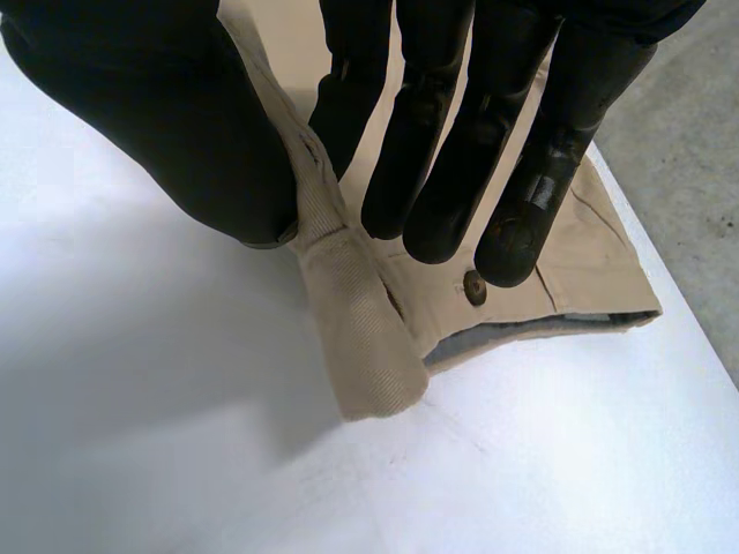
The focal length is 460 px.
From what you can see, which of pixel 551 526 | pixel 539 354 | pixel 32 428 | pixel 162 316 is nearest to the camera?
pixel 32 428

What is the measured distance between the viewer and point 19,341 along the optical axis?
0.13 metres

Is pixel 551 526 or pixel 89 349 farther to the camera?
pixel 551 526

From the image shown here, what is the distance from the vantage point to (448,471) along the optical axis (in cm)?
20.0

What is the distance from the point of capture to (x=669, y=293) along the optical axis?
1.701 ft

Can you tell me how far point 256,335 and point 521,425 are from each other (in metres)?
0.16

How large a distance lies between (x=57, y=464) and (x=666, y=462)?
37.4 cm

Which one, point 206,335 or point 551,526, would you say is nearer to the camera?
point 206,335

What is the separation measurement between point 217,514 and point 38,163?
12.8 cm

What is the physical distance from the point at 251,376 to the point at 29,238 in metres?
0.08

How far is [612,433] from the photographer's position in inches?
11.71

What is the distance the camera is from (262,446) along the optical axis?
155mm

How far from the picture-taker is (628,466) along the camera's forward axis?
291 mm

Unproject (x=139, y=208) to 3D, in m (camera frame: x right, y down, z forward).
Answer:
(-0.082, -0.024, 0.165)

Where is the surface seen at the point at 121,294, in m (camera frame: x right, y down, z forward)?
(-0.080, 0.007, 0.148)

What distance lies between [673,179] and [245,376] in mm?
588

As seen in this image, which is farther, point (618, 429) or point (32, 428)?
point (618, 429)

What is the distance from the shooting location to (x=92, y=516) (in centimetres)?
11.9

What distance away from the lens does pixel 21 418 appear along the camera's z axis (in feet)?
0.39

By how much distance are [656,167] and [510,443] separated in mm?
486

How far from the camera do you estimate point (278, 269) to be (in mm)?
191

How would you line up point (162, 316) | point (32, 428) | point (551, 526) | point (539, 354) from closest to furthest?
1. point (32, 428)
2. point (162, 316)
3. point (551, 526)
4. point (539, 354)

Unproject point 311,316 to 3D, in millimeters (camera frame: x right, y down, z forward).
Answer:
(-23, 18, 191)
